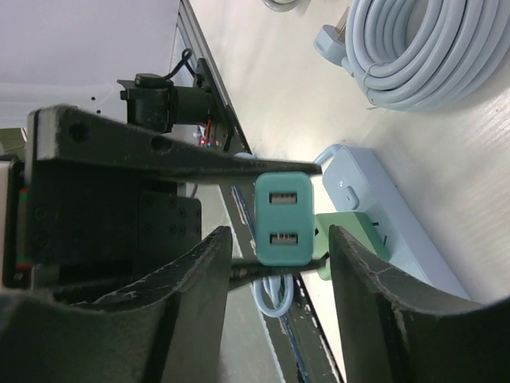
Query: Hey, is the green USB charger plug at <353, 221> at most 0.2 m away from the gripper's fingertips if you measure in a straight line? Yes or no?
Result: yes
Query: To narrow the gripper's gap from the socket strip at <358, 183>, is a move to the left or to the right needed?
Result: right
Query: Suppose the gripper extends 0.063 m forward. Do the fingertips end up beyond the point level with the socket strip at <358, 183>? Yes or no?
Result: no
